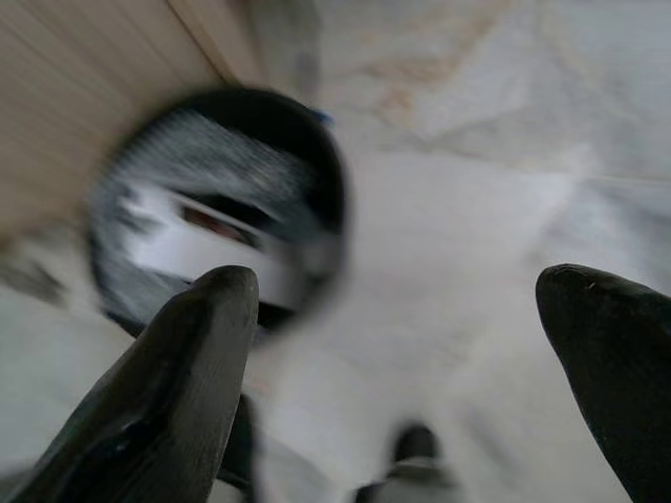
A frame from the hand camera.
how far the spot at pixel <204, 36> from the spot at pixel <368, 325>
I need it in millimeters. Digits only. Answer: 450
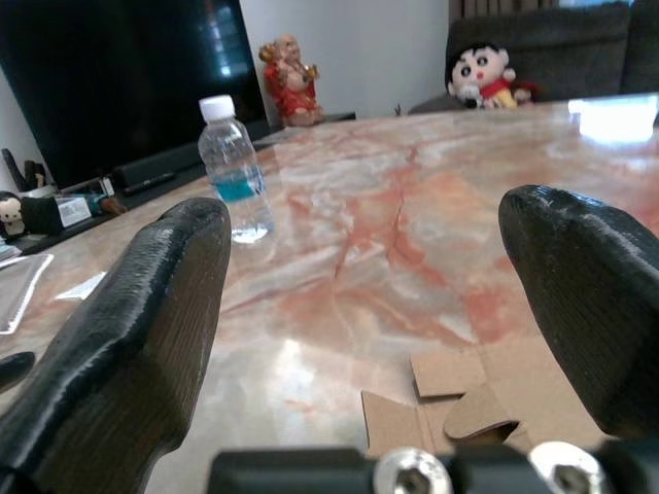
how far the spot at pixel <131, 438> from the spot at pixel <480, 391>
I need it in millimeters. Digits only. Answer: 165
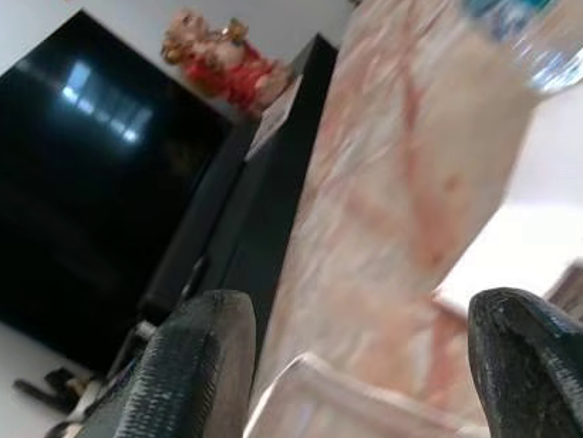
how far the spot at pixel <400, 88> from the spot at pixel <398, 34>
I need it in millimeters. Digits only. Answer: 136
